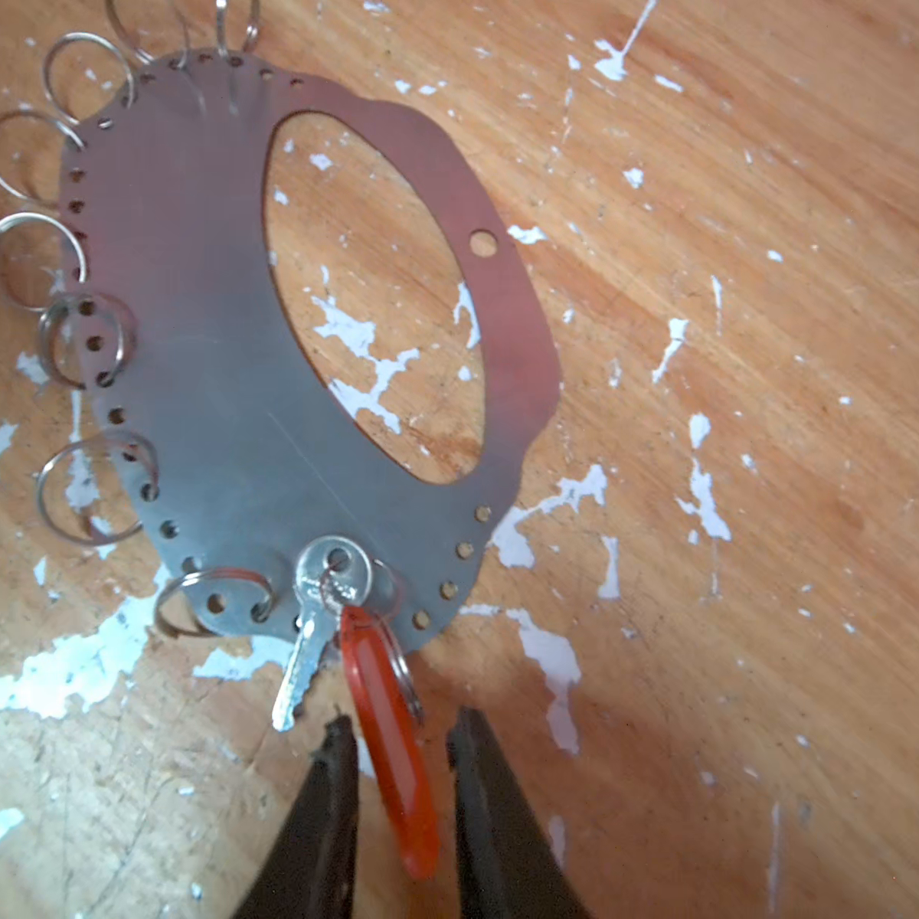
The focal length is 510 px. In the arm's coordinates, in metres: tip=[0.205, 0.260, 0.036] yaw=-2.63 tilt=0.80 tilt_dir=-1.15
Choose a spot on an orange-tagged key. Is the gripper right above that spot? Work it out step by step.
Orange-tagged key: pixel (387, 722)
Going straight down, the gripper lands at: (413, 742)
Gap right in the image ≈ -0.004 m
Gap up in the image ≈ 0.002 m
Image right, in the arm's axes = (cos(yaw), sin(yaw)) = (cos(-2.63), sin(-2.63)) = (-0.872, -0.490)
Image up, in the arm's axes = (-sin(yaw), cos(yaw)) = (0.490, -0.872)
Move = gap right * image right + gap up * image up = -0.004 * (-0.872, -0.490) + 0.002 * (0.490, -0.872) = (0.004, 0.000) m
Goal = tip + move = (0.205, 0.260) + (0.004, 0.000) = (0.209, 0.260) m
Length of the move = sqrt(0.004^2 + 0.000^2) = 0.004 m
Lined up (within 0.02 m)? 0.004 < 0.02, so yes
